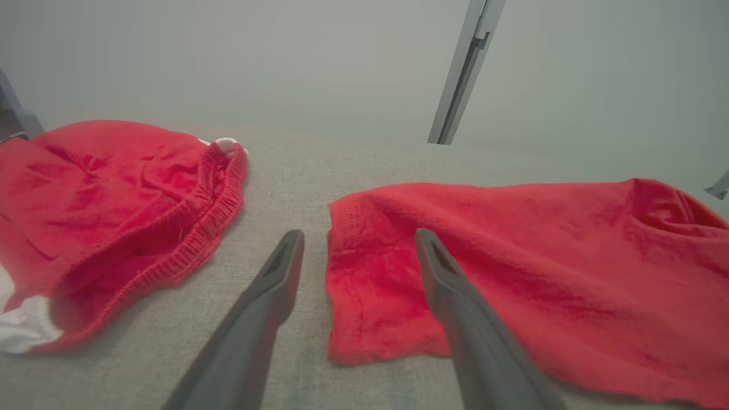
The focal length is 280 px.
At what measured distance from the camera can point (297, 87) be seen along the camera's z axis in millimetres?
609

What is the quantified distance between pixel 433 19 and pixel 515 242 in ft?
1.737

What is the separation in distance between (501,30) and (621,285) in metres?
0.573

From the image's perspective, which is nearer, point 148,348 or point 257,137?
point 148,348

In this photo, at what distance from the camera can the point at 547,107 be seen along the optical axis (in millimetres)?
679

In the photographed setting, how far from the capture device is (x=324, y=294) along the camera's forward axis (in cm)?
17.7

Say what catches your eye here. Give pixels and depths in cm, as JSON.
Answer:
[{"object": "ribbed waistband", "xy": [210, 227], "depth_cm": 18.7}, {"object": "red hem", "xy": [364, 296], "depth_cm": 16.2}]

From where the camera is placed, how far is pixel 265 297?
7.4 centimetres

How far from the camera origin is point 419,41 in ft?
1.874

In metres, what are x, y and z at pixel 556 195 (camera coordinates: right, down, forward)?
(0.149, -0.002, 0.213)

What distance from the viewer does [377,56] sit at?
1.910 feet

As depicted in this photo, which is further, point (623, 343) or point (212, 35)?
point (212, 35)

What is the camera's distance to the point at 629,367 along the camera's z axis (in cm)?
14.9

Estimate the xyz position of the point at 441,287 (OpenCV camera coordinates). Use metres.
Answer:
(0.022, 0.025, 0.078)

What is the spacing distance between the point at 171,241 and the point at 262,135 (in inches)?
8.57

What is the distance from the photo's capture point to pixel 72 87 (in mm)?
566

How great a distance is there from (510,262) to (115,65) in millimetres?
768

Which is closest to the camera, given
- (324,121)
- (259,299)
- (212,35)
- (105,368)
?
(259,299)
